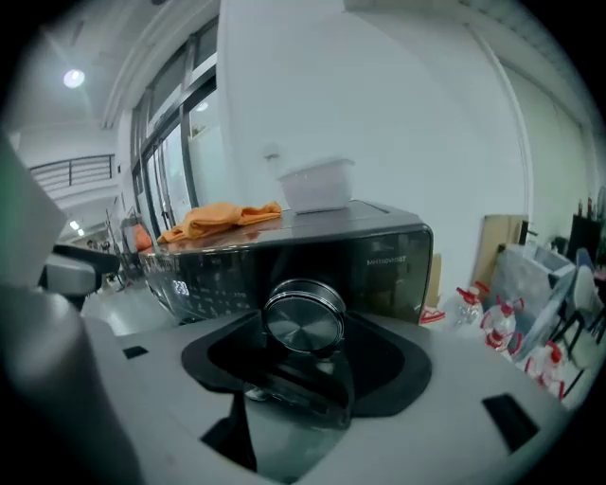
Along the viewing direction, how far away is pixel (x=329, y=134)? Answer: 70.2 cm.
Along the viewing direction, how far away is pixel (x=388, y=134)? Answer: 60.7 cm.
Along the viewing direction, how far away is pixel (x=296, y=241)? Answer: 10.4 cm.
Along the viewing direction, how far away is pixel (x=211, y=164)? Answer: 133.3 cm.
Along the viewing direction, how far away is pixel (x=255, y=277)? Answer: 11.7 cm.
